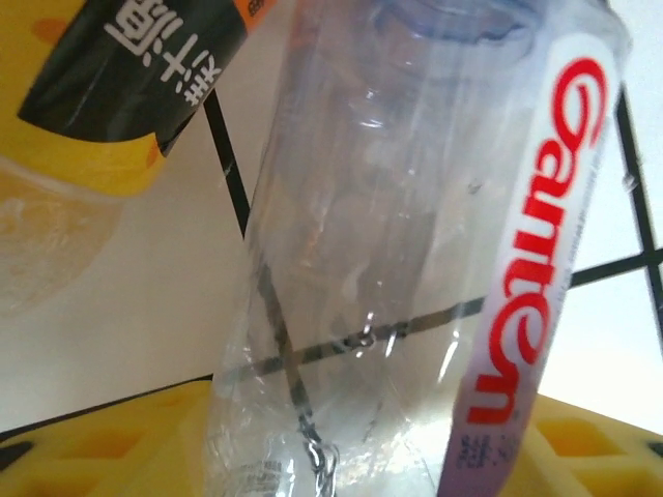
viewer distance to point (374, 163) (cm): 10.4
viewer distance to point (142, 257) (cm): 10.5
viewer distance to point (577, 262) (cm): 10.7
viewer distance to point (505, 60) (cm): 10.2
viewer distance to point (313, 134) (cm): 10.3
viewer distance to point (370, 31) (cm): 10.1
